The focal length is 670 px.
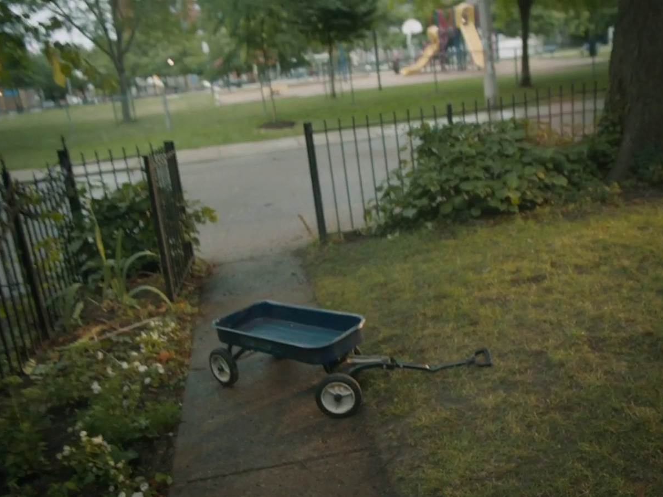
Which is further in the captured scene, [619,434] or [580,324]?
[580,324]

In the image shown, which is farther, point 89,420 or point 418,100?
point 418,100

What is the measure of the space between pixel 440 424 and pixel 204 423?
1.40 meters

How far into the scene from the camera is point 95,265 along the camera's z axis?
247 inches

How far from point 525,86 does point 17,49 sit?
24192mm

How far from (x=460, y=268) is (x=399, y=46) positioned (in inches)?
1595

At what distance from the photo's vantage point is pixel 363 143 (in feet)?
53.8

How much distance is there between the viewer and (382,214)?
789cm

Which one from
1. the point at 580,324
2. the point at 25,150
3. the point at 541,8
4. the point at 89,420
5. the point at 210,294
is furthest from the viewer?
the point at 541,8

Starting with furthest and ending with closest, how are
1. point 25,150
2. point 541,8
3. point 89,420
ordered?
point 541,8 → point 25,150 → point 89,420

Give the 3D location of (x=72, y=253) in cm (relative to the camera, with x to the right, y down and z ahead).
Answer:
(-246, 4, 642)

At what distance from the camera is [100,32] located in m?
10.6

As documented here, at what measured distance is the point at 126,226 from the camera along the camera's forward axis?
6.55 m

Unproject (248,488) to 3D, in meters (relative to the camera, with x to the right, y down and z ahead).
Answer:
(-0.40, 1.17, 3.30)

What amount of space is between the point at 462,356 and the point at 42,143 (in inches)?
541

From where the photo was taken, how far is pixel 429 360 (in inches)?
171

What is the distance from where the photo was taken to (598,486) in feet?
9.49

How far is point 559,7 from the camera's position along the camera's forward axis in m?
23.6

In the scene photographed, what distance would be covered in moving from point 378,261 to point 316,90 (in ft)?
69.3

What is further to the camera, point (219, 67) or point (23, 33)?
point (219, 67)

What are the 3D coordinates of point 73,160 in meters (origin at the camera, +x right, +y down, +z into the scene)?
(-6.46, -2.21, 16.98)

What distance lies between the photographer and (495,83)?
19190 mm

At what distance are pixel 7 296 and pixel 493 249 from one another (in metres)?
5.14
